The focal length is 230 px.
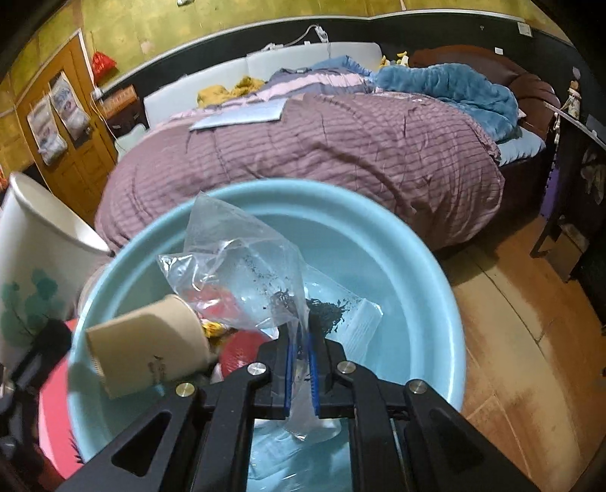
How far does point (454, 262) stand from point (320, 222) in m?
0.872

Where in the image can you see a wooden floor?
(530, 341)

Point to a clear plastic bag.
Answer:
(242, 265)

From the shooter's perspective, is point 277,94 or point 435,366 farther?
point 277,94

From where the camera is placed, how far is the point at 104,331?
0.110 metres

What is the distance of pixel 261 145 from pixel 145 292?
1.189ft

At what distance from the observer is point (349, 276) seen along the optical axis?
174 millimetres

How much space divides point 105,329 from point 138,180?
1.464 ft

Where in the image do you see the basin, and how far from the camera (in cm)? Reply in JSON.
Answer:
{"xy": [436, 288], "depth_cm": 9.9}

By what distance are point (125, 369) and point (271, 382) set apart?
112mm

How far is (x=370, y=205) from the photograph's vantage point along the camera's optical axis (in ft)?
0.479

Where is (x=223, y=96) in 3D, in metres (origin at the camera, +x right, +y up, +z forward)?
(-0.463, 1.020, 1.108)

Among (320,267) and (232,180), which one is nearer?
(320,267)

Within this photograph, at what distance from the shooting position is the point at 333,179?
422 mm

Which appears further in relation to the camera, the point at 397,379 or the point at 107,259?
the point at 107,259

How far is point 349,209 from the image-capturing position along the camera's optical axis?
15.7 cm

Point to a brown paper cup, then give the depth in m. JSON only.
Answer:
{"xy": [148, 356], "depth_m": 0.123}

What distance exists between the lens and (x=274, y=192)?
189 millimetres

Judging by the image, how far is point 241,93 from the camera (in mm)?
1141

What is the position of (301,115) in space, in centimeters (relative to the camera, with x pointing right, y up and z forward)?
(0.6, 33.5, 45.5)

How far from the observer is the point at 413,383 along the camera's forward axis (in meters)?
0.066
